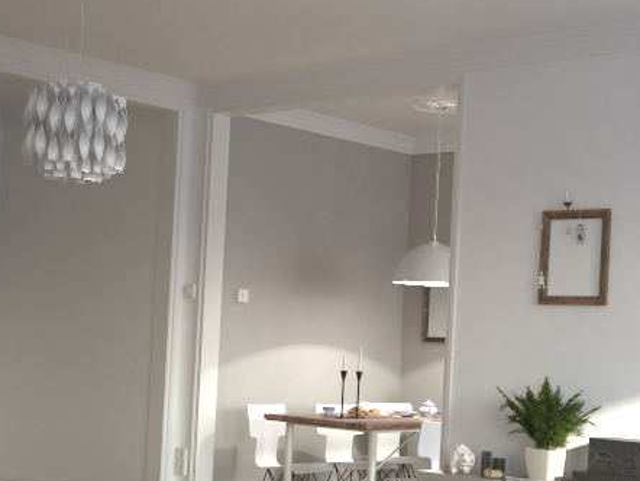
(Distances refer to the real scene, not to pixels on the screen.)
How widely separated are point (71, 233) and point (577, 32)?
13.4 ft

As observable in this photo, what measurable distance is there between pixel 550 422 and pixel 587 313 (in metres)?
0.58

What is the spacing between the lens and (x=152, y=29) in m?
6.89

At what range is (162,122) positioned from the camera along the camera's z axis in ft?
27.5

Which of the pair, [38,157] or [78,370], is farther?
[78,370]

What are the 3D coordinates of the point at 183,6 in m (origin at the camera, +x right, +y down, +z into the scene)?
(-0.65, -1.12, 6.37)

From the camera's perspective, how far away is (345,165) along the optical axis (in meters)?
9.34

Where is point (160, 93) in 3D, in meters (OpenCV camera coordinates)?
(-0.98, -0.90, 8.13)

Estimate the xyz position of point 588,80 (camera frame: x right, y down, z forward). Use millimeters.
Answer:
(1322, -787, 6303)

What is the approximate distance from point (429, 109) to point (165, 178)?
1.79 metres

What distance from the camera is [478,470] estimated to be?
21.4ft

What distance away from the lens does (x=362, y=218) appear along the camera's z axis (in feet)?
31.0

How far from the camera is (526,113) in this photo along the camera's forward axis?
655cm

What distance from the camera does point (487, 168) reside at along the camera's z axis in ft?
21.9

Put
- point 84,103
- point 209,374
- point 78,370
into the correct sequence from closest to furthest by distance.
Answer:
point 84,103, point 209,374, point 78,370

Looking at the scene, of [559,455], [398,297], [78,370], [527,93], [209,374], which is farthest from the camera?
[398,297]

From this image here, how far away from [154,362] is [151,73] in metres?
1.80

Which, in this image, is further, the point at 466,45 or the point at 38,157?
the point at 466,45

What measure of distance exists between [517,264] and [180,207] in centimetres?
258

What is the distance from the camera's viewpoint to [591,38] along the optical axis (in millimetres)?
6259

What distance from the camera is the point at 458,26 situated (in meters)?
6.39

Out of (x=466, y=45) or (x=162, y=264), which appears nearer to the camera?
(x=466, y=45)

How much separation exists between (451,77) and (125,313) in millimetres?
2850
